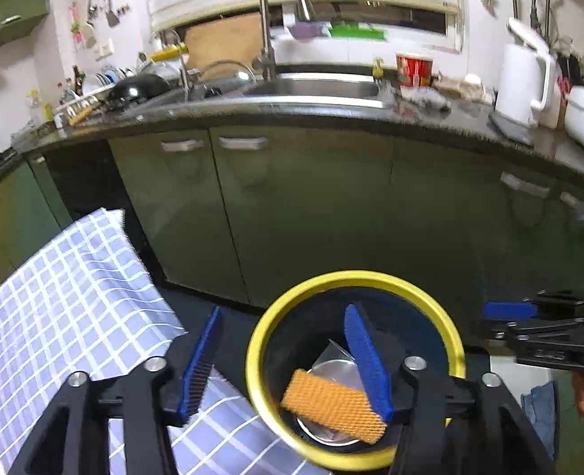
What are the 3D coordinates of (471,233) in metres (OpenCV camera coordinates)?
(0.414, -0.012, 0.536)

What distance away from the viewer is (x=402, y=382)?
0.068 m

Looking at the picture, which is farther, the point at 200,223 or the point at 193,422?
the point at 200,223

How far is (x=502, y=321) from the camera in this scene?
6.76 inches

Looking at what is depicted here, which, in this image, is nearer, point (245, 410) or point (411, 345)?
point (245, 410)

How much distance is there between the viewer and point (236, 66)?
35.55 inches

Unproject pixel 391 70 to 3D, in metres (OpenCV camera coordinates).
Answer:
(0.342, -0.565, 0.768)

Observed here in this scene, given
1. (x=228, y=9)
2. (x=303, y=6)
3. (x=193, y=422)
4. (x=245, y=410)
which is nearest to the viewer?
(x=193, y=422)

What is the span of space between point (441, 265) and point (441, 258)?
0.024 meters

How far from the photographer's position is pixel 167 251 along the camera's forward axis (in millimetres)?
962

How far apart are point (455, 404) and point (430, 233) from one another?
58.6 cm

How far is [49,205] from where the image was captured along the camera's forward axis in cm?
109.3

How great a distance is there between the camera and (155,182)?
0.735 m

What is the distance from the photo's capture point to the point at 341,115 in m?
0.468

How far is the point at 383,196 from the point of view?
0.558 meters

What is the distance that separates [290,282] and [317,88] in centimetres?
58.0

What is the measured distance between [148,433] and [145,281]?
317mm
